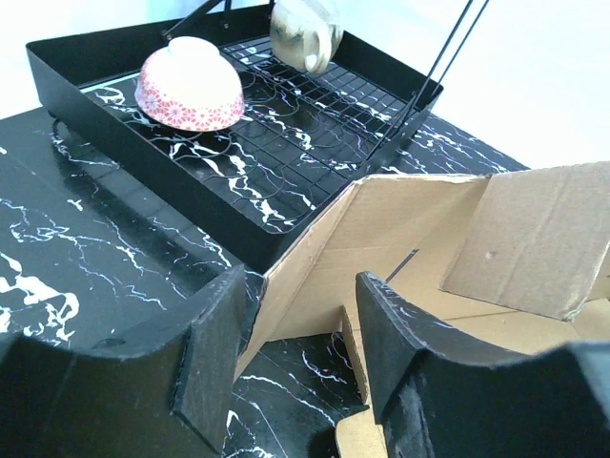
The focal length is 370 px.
the spot at pixel <225, 379> or the spot at pixel <543, 37> in front - The spot at pixel <225, 379>.
depth reading for the spot at pixel <282, 219> - 366mm.
depth of the spot at pixel <342, 371> - 281mm.
3D dist the spot at pixel <342, 371> to the spot at pixel <282, 219> - 154mm.
